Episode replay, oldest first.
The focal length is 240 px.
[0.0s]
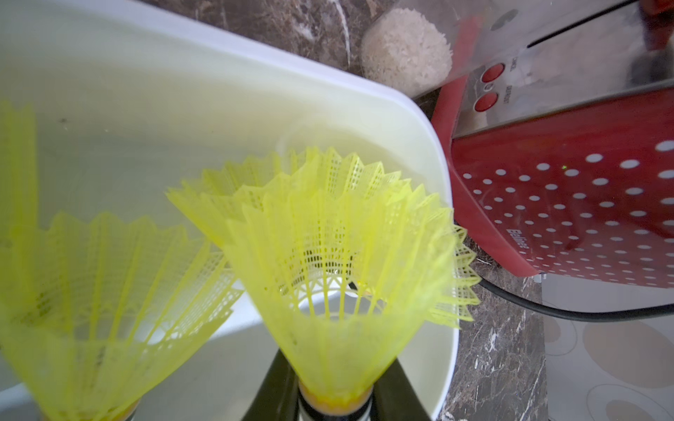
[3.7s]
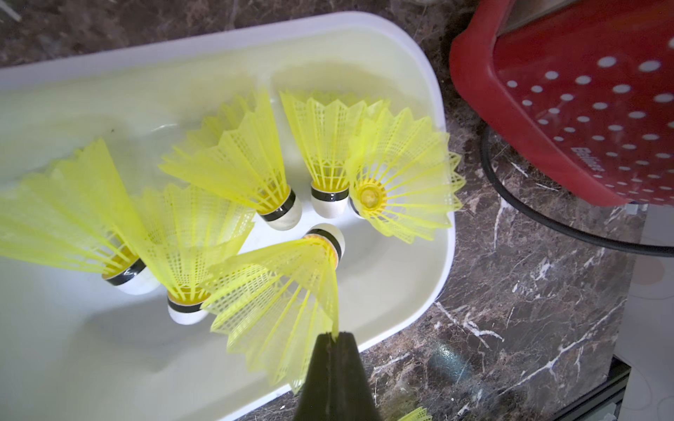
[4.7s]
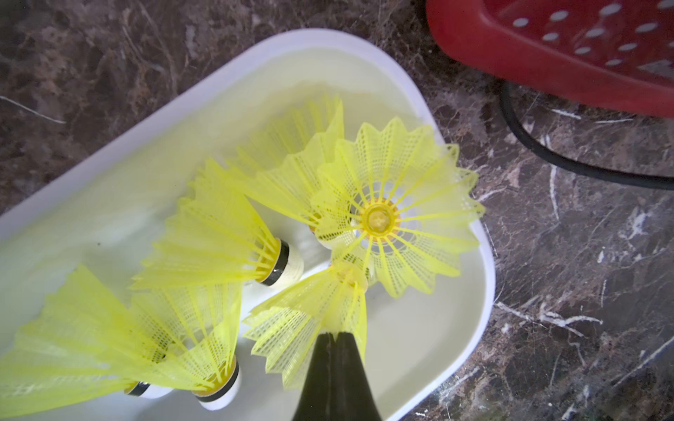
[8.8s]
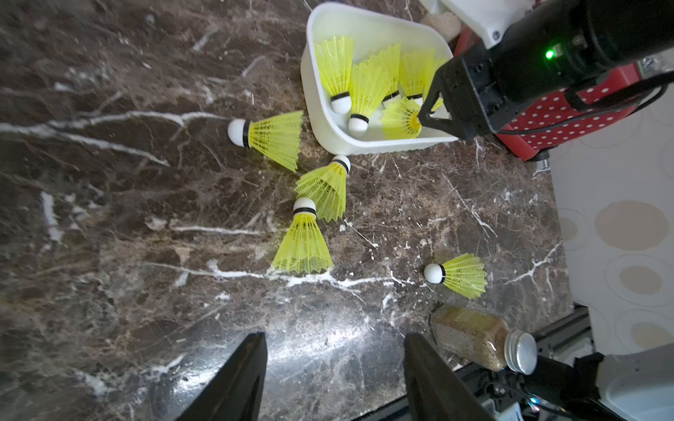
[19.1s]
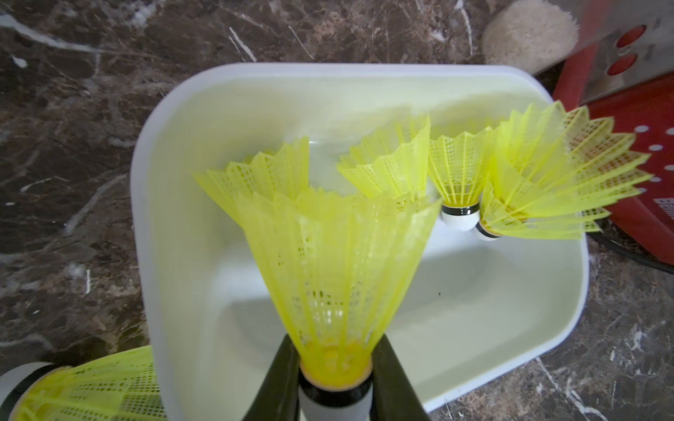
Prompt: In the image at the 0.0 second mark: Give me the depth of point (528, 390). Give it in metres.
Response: Approximately 0.380 m.

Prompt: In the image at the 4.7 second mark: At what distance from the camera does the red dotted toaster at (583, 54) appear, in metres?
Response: Its depth is about 0.133 m.

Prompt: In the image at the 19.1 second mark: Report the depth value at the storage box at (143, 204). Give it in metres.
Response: It's roughly 0.088 m from the lens.

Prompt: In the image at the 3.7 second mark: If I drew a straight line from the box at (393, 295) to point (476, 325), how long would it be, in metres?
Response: I'd say 0.185 m.

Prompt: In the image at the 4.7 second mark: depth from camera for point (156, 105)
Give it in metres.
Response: The camera is 0.134 m from point (156, 105).

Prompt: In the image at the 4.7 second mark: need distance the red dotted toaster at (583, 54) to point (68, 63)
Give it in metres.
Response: Straight line: 0.280 m.

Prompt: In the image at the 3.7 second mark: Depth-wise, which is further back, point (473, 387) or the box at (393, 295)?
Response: Farther: point (473, 387)

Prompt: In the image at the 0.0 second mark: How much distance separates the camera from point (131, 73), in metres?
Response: Its depth is about 0.072 m.

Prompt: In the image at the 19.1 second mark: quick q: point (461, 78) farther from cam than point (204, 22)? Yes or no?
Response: No

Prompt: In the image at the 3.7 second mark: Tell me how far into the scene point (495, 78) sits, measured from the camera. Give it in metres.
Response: Close to 0.165 m.

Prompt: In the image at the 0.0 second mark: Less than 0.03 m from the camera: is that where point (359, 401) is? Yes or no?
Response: No

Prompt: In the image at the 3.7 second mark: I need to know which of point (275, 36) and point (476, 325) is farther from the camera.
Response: Point (476, 325) is the more distant one.

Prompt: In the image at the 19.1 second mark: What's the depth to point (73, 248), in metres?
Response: That's 0.132 m.

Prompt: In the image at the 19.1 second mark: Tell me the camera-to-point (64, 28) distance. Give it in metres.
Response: 0.136 m, roughly.

